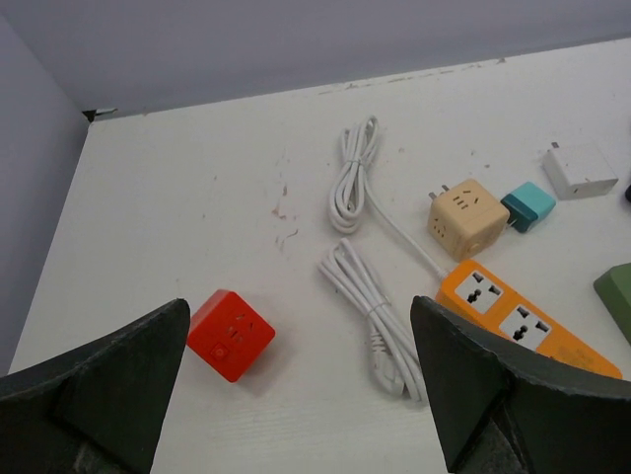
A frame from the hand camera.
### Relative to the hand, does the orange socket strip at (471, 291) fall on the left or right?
Right.

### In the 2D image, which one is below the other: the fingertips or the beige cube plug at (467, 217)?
The fingertips.

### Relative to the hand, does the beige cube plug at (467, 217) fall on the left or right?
Right.

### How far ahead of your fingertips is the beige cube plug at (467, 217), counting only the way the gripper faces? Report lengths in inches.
Approximately 7.3in.

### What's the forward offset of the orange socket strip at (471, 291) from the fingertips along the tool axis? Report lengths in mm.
Approximately 123mm.

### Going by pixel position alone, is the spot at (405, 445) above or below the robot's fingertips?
Below.

